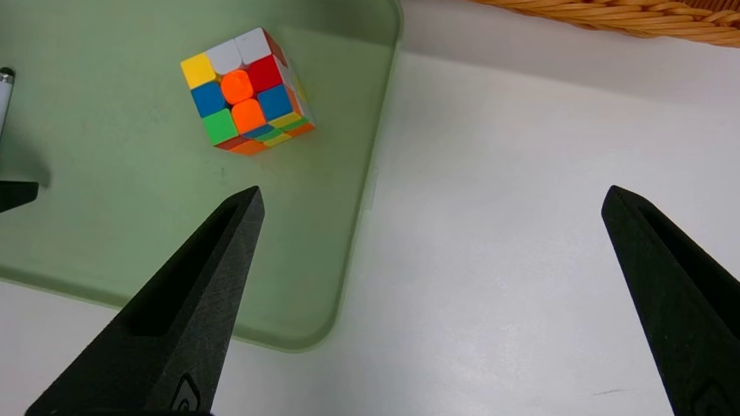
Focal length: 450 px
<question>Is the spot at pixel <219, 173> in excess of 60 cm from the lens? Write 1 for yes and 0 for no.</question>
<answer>0</answer>
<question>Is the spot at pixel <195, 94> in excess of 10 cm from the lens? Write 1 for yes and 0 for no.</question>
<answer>1</answer>
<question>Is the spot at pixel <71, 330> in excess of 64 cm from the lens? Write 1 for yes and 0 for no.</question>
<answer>0</answer>
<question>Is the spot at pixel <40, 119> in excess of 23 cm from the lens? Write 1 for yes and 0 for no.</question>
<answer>1</answer>
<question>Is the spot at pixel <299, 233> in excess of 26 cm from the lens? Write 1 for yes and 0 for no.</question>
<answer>1</answer>
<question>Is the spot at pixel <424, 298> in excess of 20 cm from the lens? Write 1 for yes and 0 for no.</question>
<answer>1</answer>
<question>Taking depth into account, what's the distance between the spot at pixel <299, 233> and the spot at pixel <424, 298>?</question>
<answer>10.2 cm</answer>
